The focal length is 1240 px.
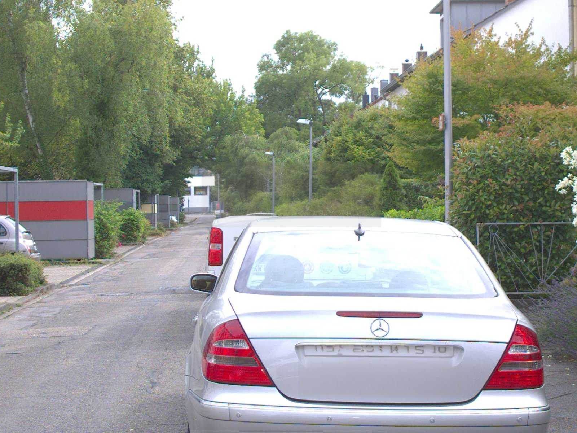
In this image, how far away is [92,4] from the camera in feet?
155

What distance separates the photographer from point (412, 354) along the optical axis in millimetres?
5468

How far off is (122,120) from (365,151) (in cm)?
1887

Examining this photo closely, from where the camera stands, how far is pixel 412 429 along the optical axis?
5.38 meters

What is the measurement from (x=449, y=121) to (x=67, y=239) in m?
18.6

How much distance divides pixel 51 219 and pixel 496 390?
3062 cm

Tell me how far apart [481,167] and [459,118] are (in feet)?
14.7

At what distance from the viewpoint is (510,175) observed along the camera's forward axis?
15.2m

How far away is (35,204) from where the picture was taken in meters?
34.8

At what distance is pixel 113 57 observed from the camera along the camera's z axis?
157 feet

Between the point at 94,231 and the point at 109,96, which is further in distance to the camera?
the point at 109,96

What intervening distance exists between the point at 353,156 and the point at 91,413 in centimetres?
2680

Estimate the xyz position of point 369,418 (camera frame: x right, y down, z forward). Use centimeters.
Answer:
(36, 89, 547)

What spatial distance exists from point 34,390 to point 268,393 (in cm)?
529

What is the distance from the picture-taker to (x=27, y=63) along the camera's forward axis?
4991cm

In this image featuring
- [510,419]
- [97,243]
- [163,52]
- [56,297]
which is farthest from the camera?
[163,52]

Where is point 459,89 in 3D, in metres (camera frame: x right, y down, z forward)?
(2.60, -1.92, 18.82)

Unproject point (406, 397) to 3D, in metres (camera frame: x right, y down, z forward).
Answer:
(0.52, 0.79, 5.49)

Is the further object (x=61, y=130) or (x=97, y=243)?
(x=61, y=130)

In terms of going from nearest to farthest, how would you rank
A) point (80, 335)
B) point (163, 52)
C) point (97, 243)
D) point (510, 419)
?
point (510, 419), point (80, 335), point (97, 243), point (163, 52)

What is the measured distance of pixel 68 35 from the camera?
156 feet

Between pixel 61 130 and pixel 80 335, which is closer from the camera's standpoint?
pixel 80 335

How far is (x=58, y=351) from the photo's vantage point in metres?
13.3
